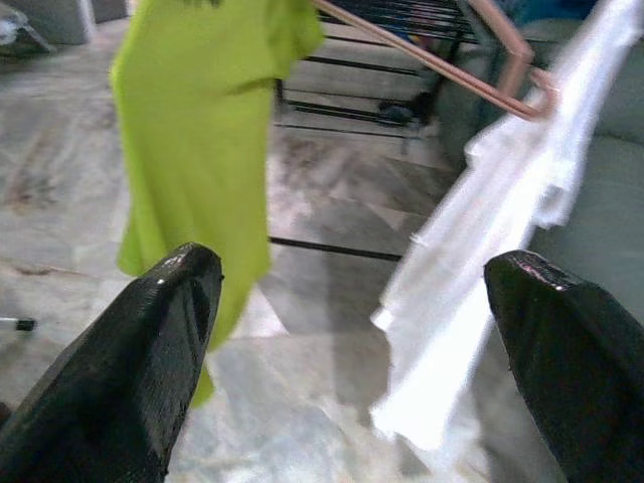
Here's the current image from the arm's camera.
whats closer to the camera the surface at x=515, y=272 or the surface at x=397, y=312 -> surface at x=515, y=272
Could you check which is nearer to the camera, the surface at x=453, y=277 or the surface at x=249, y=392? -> surface at x=453, y=277
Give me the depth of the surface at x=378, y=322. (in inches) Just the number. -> 23.5
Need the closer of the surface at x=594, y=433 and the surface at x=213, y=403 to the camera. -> surface at x=594, y=433
